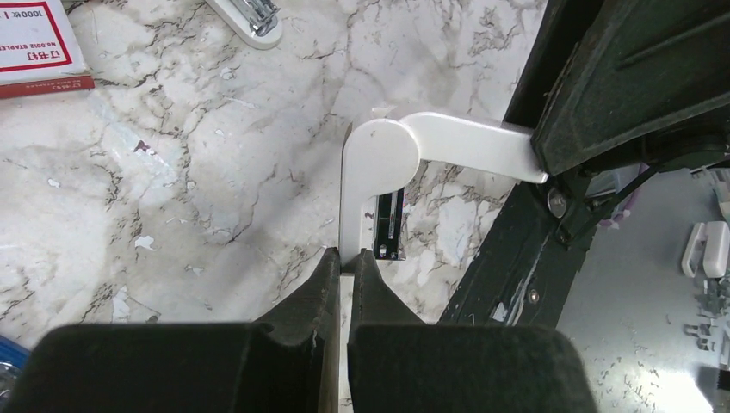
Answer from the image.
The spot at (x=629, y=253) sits 45.0 centimeters from the camera.
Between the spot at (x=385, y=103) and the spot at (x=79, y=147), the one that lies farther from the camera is the spot at (x=385, y=103).
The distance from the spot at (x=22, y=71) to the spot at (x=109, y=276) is 9.0 centimeters.
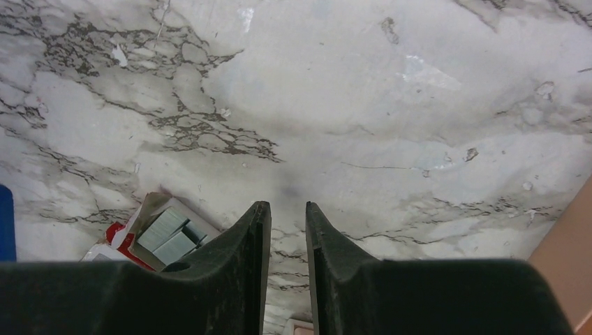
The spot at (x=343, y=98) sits 15.1 centimeters from the camera.
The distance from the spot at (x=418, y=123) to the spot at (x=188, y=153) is 12.2 centimeters.
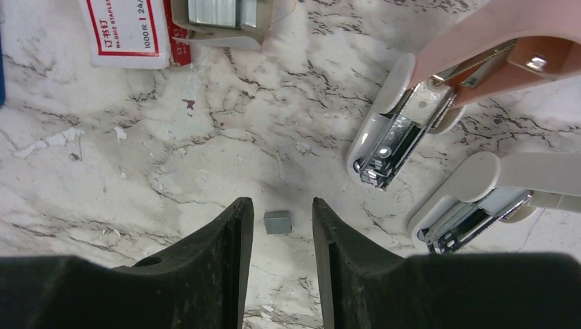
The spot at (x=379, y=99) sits 13.2 centimeters from the camera.
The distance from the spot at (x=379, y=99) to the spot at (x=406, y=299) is 11.0 centimeters.
